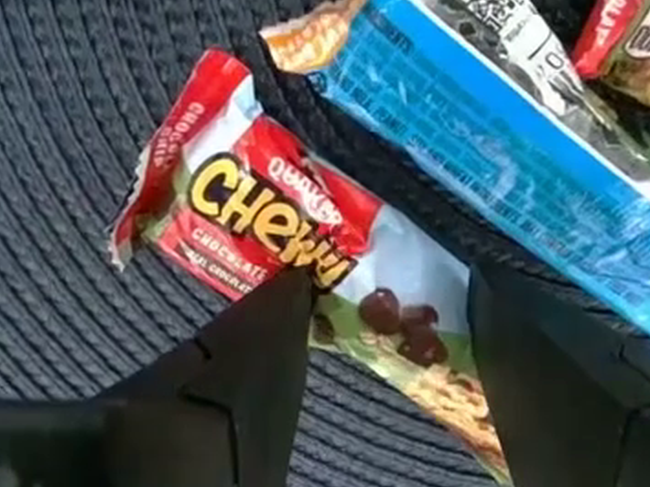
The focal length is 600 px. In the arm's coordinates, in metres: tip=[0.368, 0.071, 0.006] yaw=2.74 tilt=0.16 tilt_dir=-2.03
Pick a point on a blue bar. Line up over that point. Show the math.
Blue bar: pixel (535, 167)
Going straight down, the gripper lands at: (392, 292)
Error right in the picture ~ 0.021 m
Error up in the picture ~ 0.025 m
Picture right, in the arm's axes = (cos(yaw), sin(yaw)) = (cos(2.74), sin(2.74)) = (-0.920, 0.391)
Picture up, in the arm's axes = (-sin(yaw), cos(yaw)) = (-0.391, -0.920)
Move = error right * picture right + error up * picture up = 0.021 * (-0.920, 0.391) + 0.025 * (-0.391, -0.920) = (-0.029, -0.015) m
New position = tip + move = (0.368, 0.071) + (-0.029, -0.015) = (0.339, 0.056) m
Length of the move = sqrt((-0.029)**2 + (-0.015)**2) = 0.033 m
Lined up already (within 0.02 m)? 0.033 >= 0.02, so no
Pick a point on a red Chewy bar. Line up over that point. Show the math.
Red Chewy bar: pixel (270, 227)
Going straight down, the gripper lands at: (392, 292)
Error right in the picture ~ -0.022 m
Error up in the picture ~ 0.013 m
Picture right, in the arm's axes = (cos(yaw), sin(yaw)) = (cos(2.74), sin(2.74)) = (-0.920, 0.391)
Picture up, in the arm's axes = (-sin(yaw), cos(yaw)) = (-0.391, -0.920)
Move = error right * picture right + error up * picture up = -0.022 * (-0.920, 0.391) + 0.013 * (-0.391, -0.920) = (0.015, -0.021) m
New position = tip + move = (0.368, 0.071) + (0.015, -0.021) = (0.383, 0.050) m
Length of the move = sqrt(0.015**2 + (-0.021)**2) = 0.026 m
Lined up already (within 0.02 m)? 0.026 >= 0.02, so no
